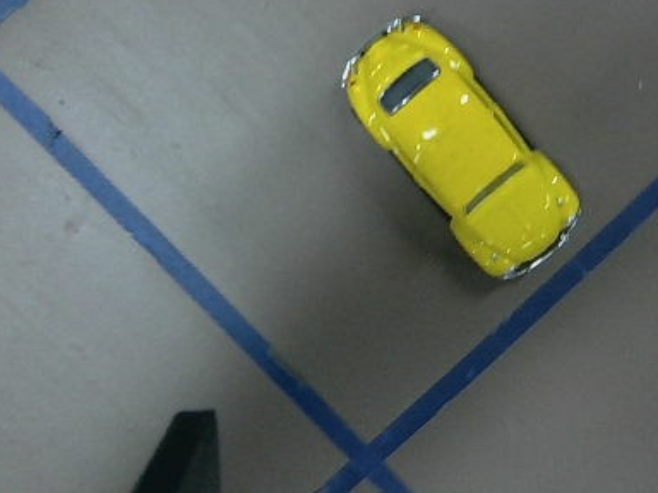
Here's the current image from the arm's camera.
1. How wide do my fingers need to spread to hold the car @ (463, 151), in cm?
A gripper closing on the car @ (463, 151) needs an opening of about 4.2cm.
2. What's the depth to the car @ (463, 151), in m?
The car @ (463, 151) lies at roughly 0.299m from the camera.
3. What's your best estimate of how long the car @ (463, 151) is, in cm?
Judging from the image, the car @ (463, 151) is about 11.2cm long.
